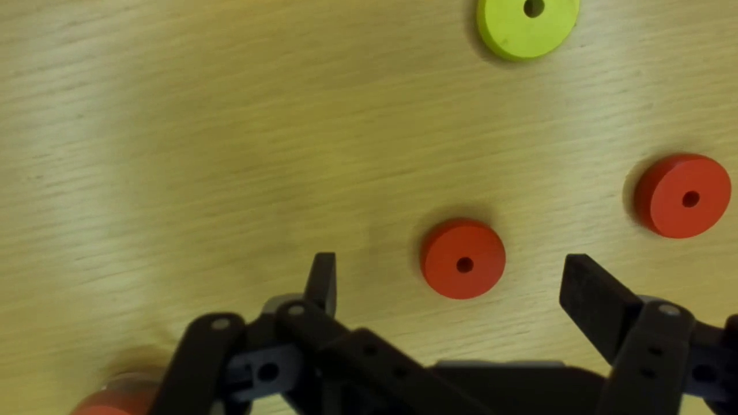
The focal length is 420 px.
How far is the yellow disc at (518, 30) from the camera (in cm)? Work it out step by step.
True size ≈ 3.3 cm
Edges: (479, 30), (571, 30)
Apparent size = 571 - 479 = 92 px
Distance = focal length · true size / apparent size = 420 · 3.3 / 92 = 15.1 cm
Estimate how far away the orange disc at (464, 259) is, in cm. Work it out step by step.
True size ≈ 3.7 cm
Edges: (420, 259), (505, 259)
Apparent size = 505 - 420 = 85 px
Distance = focal length · true size / apparent size = 420 · 3.7 / 85 = 18.3 cm
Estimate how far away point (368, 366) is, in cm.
8.6
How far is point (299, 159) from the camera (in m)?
0.17
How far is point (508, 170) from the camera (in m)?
0.18
